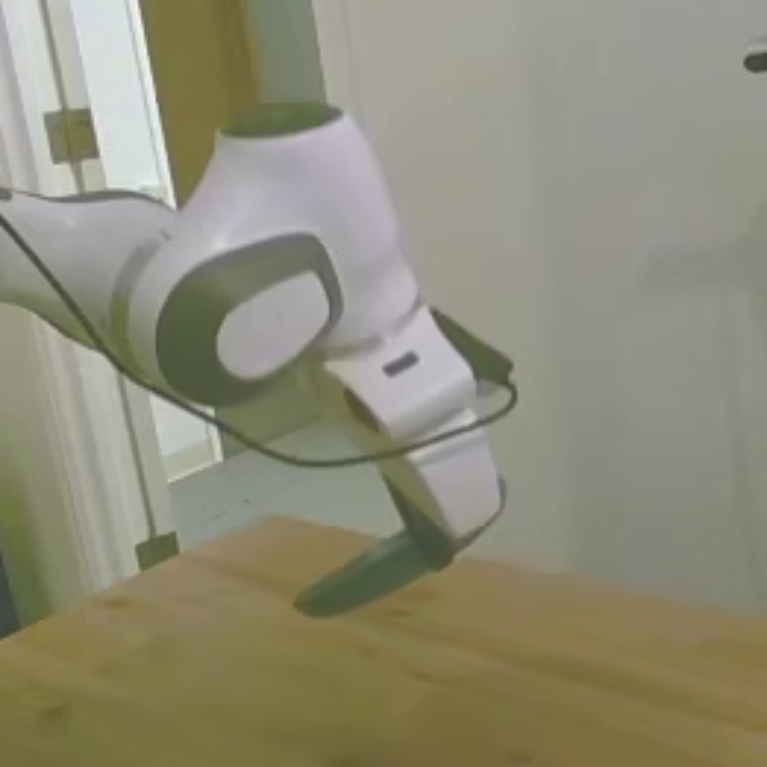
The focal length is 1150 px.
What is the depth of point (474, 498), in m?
0.678
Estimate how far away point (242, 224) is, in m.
0.596
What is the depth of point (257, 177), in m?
0.600
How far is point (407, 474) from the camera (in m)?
0.706
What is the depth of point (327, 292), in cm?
61.4
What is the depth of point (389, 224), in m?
0.647
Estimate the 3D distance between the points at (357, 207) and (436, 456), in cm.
14.8
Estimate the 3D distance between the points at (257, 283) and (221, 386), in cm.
5.7
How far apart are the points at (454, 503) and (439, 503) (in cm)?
1.0
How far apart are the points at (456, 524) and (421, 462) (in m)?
0.047
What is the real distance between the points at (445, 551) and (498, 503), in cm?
13.4
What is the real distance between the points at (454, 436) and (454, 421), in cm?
0.9
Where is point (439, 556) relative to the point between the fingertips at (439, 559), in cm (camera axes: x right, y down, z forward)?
0.0, -0.4, -1.4
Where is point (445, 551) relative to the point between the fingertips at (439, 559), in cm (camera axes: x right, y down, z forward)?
0.4, -0.8, -1.4
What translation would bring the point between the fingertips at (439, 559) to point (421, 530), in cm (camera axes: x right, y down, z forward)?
-1.2, -2.6, -4.2
